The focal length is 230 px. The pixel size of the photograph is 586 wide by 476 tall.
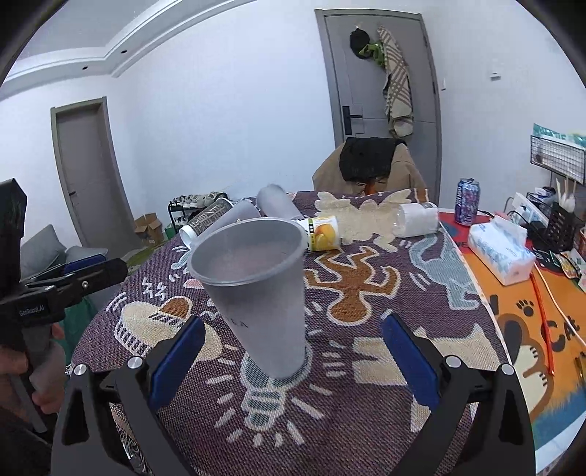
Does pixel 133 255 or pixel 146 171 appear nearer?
pixel 146 171

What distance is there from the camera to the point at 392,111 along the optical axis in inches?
49.86

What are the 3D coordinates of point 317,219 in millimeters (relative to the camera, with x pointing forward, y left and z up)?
(397, -44, 55)

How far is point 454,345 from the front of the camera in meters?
0.20

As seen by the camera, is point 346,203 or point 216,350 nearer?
point 216,350

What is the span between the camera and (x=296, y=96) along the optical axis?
4.842 ft

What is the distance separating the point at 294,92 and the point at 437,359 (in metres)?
1.90

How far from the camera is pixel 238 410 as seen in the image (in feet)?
0.59

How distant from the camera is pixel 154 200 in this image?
7.457 ft

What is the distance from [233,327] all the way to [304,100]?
1815mm

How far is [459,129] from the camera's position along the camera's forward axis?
1029 millimetres

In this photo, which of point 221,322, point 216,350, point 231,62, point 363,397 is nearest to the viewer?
point 363,397

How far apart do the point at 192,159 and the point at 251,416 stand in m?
2.25

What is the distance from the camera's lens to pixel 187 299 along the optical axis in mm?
341

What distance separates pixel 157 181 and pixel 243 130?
1.21 metres

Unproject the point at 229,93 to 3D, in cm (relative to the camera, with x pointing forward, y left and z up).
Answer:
(153.2, 54.3, 135.5)

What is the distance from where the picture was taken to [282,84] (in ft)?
4.71

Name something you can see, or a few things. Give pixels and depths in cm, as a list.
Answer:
- patterned cloth (366, 421): 15.4 cm
- upright cup (256, 289): 12.8 cm
